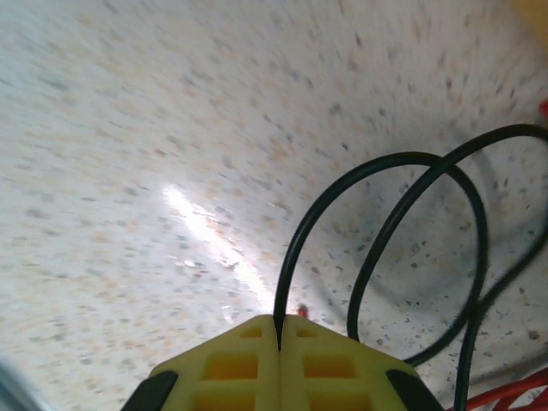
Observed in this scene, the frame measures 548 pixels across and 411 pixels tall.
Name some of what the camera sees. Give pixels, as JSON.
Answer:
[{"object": "black cable", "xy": [389, 228]}]

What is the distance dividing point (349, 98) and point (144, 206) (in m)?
0.09

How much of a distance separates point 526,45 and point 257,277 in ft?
0.37

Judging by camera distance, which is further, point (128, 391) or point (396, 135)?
point (128, 391)

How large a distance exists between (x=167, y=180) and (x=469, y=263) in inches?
4.38

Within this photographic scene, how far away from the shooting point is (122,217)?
132 mm

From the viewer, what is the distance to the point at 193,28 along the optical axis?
0.11 meters

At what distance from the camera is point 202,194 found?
125mm

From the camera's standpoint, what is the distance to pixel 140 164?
127 millimetres

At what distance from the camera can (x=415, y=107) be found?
107 mm

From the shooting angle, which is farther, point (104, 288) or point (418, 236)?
point (104, 288)

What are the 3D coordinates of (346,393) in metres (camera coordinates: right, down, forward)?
(0.013, 0.033, 0.057)

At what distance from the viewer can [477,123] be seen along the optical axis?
4.13 inches

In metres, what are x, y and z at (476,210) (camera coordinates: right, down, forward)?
(0.065, 0.002, 0.107)

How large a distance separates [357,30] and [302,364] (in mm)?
98

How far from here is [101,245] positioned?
0.448ft

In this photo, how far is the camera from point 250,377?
0.234ft
